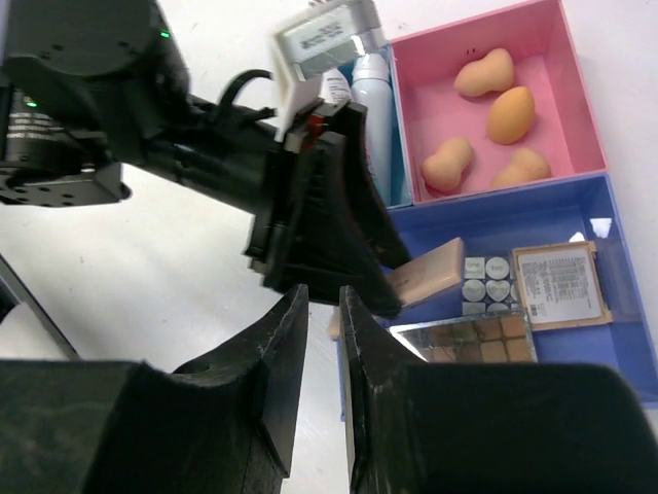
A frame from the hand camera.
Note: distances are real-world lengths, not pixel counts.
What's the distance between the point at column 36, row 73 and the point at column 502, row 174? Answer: 33.9 cm
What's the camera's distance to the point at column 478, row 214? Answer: 36.5 cm
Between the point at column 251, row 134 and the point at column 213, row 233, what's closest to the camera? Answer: The point at column 251, row 134
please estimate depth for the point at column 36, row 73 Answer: 17.3 cm
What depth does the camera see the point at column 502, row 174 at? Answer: 36.5 cm
